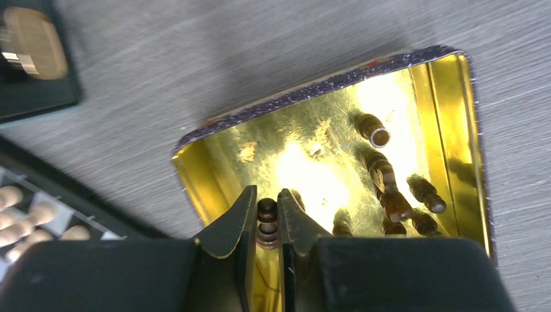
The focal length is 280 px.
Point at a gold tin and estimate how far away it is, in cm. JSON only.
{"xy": [288, 143], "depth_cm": 21.2}
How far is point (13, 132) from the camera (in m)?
0.231
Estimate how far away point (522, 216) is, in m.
0.218
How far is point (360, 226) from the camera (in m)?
0.232
